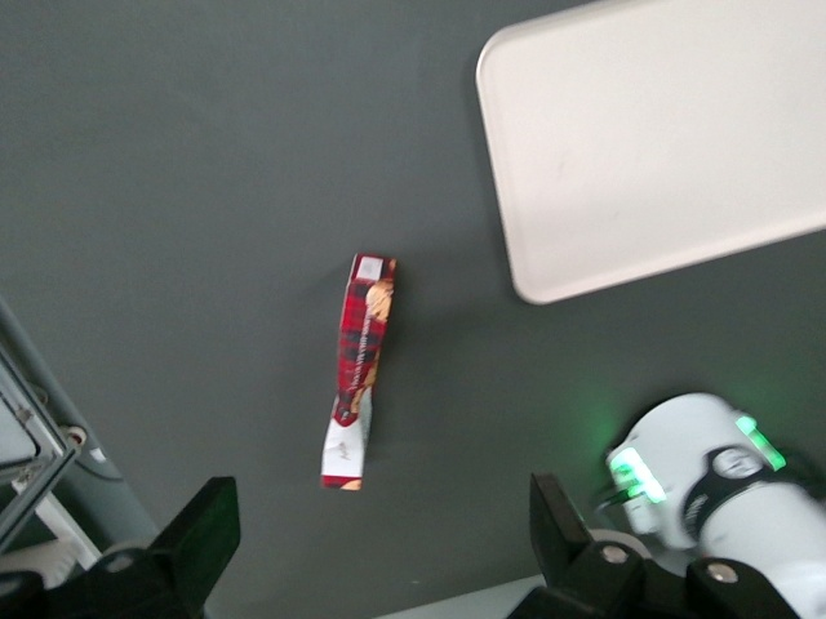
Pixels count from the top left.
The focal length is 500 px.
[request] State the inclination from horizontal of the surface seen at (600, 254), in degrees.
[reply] ~1 deg
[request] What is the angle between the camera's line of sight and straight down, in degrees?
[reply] ~23 deg
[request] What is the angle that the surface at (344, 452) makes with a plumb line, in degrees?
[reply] ~82 deg
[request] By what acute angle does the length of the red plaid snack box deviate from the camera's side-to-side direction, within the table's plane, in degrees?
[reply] ~79 deg
